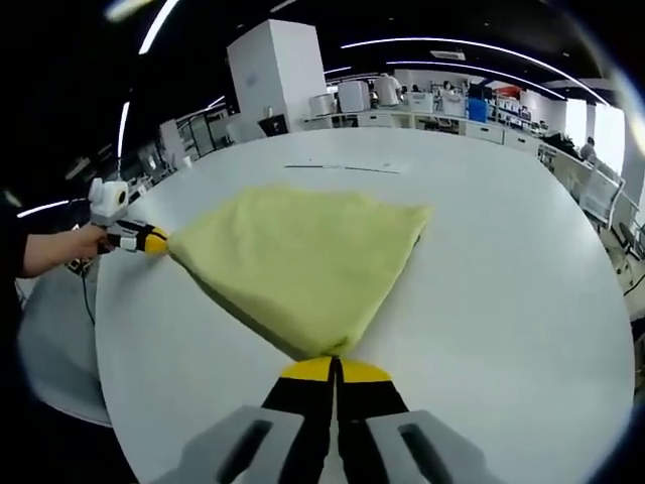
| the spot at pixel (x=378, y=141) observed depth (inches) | 23.2 |
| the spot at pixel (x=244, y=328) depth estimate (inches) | 6.2 |
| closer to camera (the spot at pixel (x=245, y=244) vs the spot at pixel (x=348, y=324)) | spot at pixel (x=348, y=324) |
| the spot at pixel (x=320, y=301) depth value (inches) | 6.3 |
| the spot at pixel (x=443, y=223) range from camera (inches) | 8.8 |
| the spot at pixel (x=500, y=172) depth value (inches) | 13.3 |
